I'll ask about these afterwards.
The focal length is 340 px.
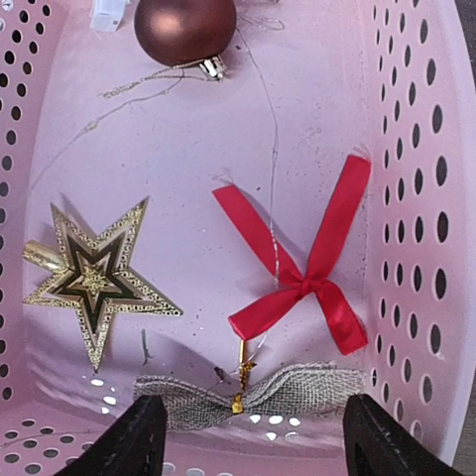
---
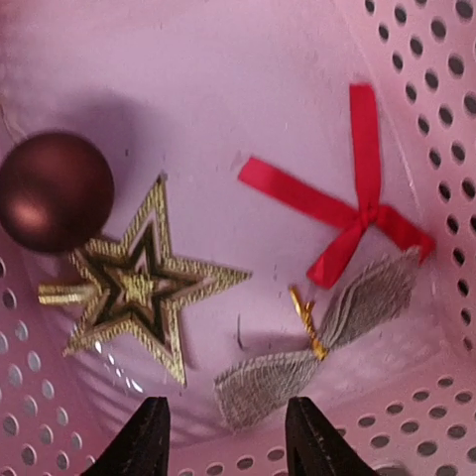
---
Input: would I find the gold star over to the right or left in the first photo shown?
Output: Left
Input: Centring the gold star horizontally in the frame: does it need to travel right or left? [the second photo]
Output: Right
